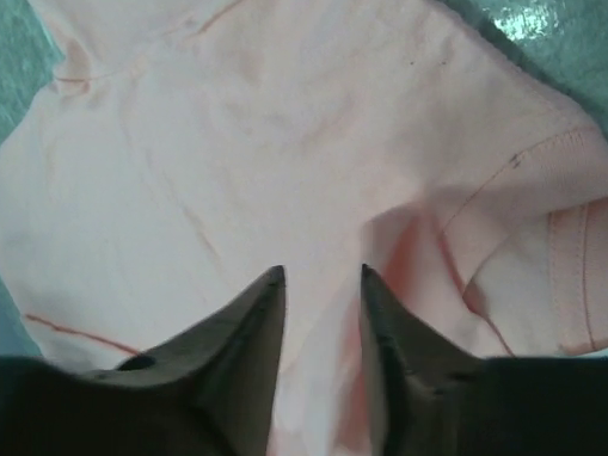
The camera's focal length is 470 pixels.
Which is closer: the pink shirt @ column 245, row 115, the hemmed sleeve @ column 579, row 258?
The hemmed sleeve, I think.
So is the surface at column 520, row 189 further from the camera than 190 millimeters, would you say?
No.
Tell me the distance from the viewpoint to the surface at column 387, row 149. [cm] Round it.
Estimated at 18 centimeters.
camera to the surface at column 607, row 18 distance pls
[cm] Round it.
12 centimeters or so.
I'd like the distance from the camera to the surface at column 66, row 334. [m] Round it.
Roughly 0.54 meters.
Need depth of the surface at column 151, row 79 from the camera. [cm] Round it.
About 25 centimeters from the camera.
